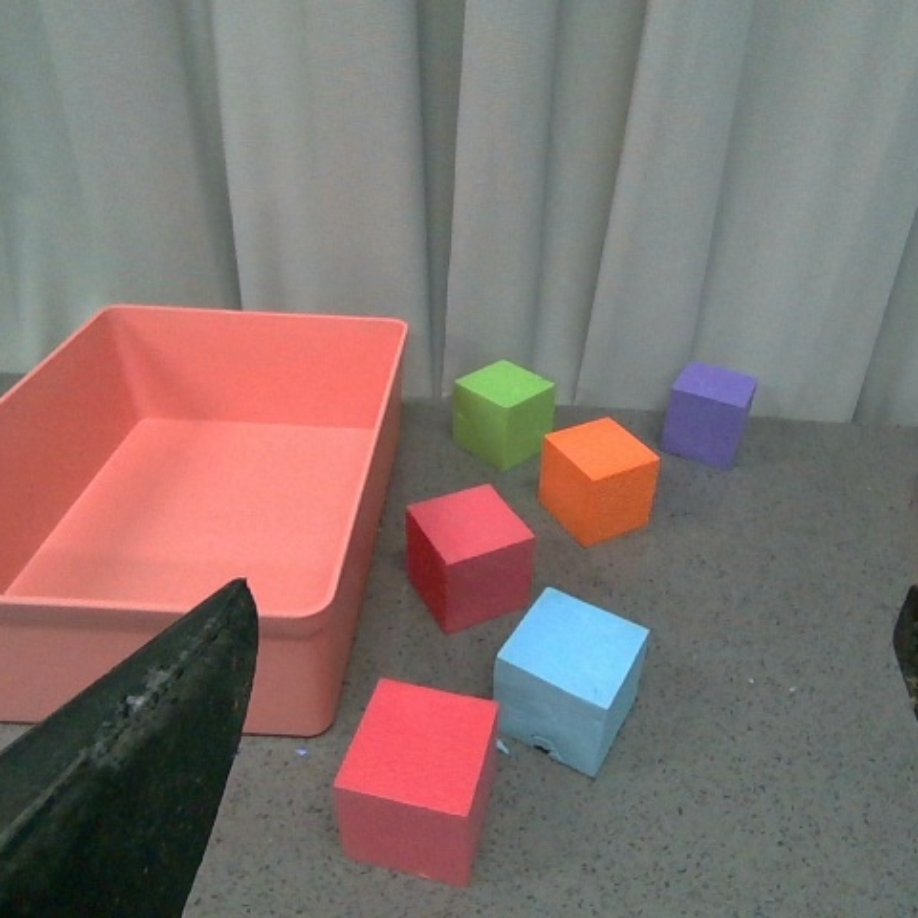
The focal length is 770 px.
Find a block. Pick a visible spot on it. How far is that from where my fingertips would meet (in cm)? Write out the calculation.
Where the fingertips would meet: at (577, 609), depth ~ 10.2 cm
Block: at (414, 783), depth ~ 32.0 cm
Ahead = object depth - fingertip depth = 32.0 - 10.2 = 21.8 cm
Right of the fingertips ~ -4.6 cm
Down from the fingertips ~ 11.3 cm
Total distance = sqrt(ahead**2 + right**2 + down**2) = sqrt(21.8**2 + (-4.6)**2 + 11.3**2) = 25.0 cm
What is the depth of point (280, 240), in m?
0.654
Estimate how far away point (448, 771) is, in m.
0.326
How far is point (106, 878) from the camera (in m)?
0.069
